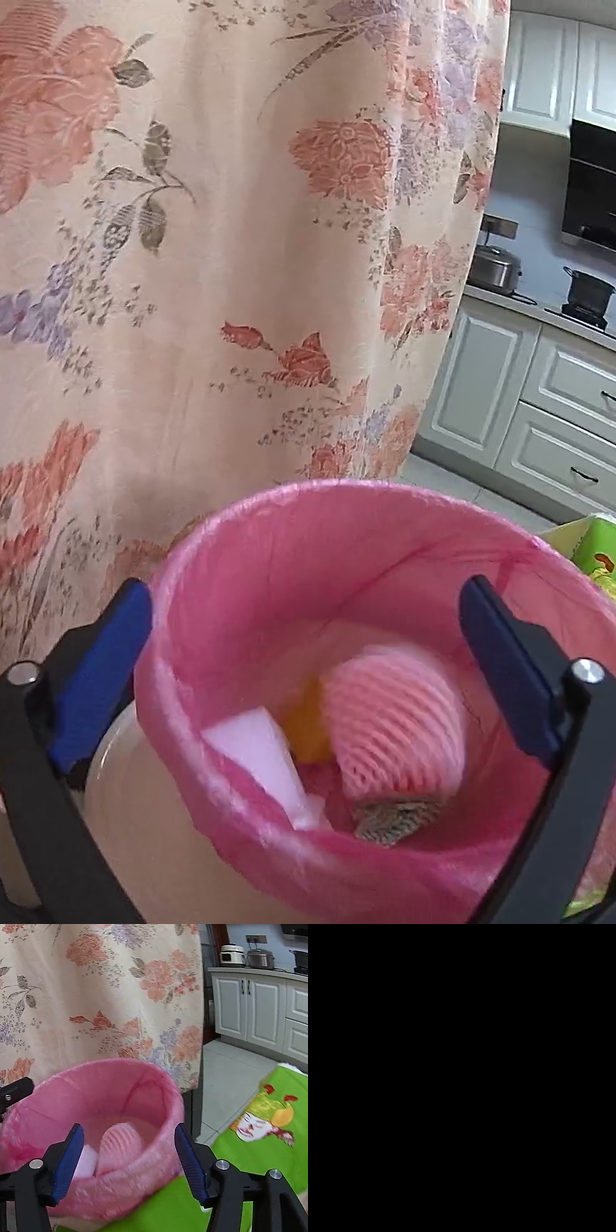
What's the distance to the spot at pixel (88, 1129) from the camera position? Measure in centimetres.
34.6cm
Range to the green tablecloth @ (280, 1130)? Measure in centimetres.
22.1cm
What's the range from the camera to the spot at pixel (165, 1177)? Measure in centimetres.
18.6cm
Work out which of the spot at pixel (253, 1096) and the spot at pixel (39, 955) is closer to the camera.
the spot at pixel (39, 955)
